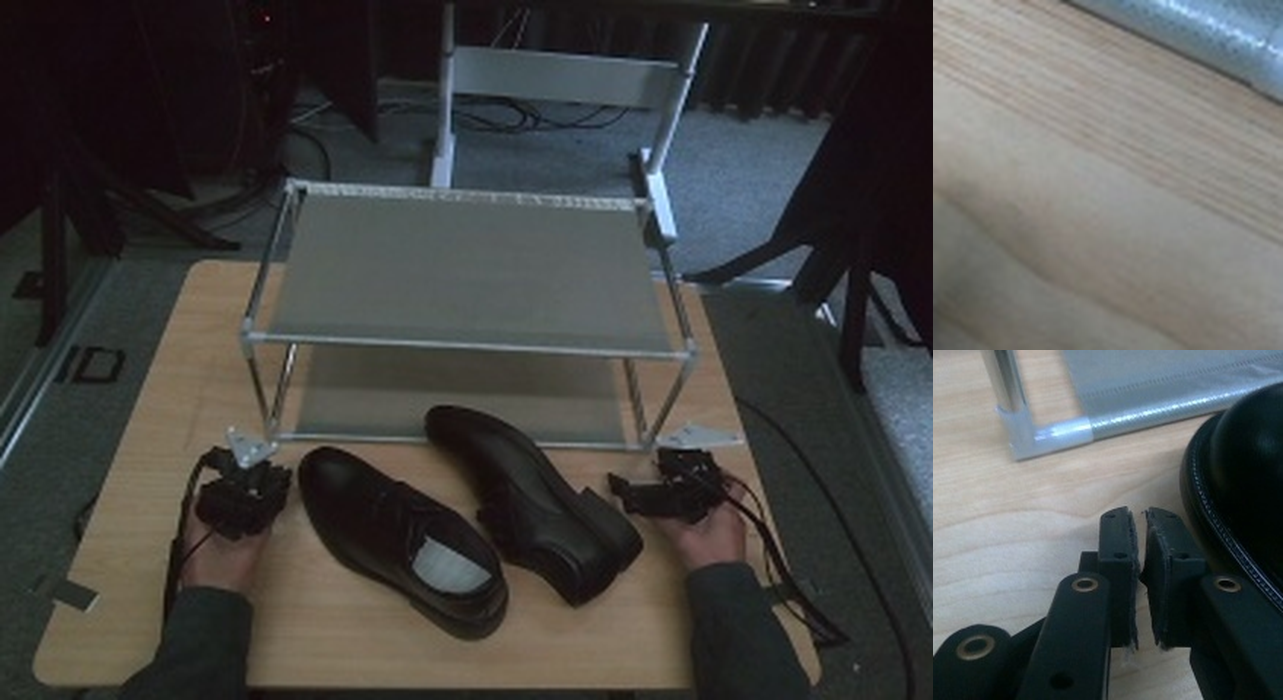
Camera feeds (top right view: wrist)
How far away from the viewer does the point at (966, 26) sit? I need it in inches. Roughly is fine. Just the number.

5

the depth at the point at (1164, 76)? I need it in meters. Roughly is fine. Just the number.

0.13

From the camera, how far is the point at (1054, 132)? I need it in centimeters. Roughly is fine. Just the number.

13

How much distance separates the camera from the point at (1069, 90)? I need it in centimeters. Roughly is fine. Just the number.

13

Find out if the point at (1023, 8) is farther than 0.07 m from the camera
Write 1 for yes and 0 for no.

1

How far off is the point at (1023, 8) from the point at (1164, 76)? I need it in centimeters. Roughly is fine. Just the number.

3

